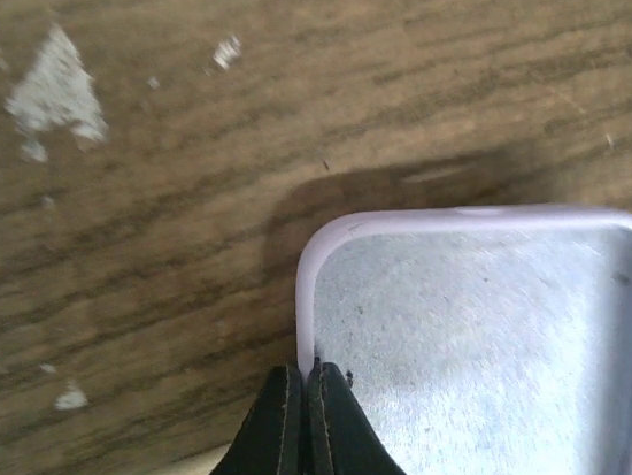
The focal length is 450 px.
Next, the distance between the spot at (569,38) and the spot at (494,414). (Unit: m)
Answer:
0.090 metres
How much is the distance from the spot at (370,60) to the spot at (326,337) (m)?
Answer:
0.059 metres
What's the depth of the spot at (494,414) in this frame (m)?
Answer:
0.111 metres
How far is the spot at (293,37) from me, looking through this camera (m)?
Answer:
0.086 metres
